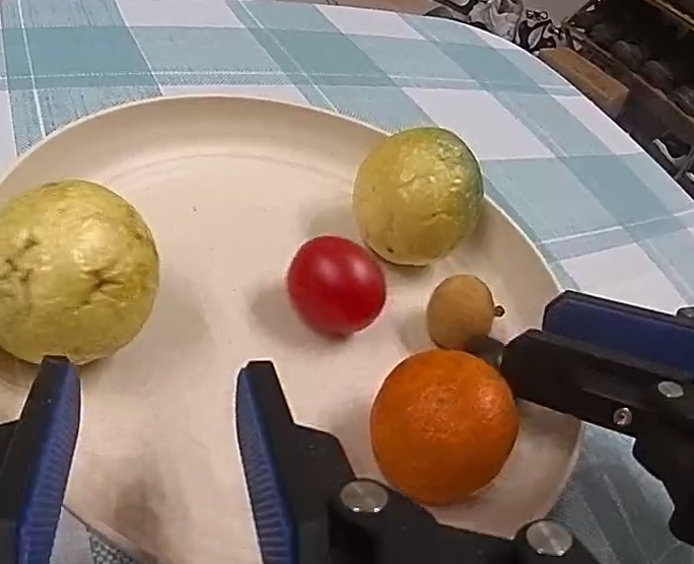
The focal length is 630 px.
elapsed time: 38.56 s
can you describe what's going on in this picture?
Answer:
a pale plate with several pieces of fruit sits on a checked tablecloth, with dark gripper fingers reaching in from the bottom and right. there are two wrinkly yellow-green fruits, a shiny red one, a small tan one and an orange one. some shoes and shelving show up in the background at the top right.
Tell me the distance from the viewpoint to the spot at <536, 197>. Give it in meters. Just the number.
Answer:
0.369
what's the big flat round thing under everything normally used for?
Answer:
serving or holding food
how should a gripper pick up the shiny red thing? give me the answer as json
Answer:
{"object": "shiny red fruit", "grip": "close gently around its sides", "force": "light", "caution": "smooth skin may slip or get bruised if squeezed hard"}
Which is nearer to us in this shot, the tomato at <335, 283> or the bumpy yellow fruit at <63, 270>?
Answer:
bumpy yellow fruit
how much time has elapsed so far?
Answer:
38.56 s
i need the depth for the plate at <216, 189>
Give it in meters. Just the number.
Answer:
0.270
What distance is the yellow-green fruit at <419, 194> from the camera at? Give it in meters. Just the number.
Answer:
0.250
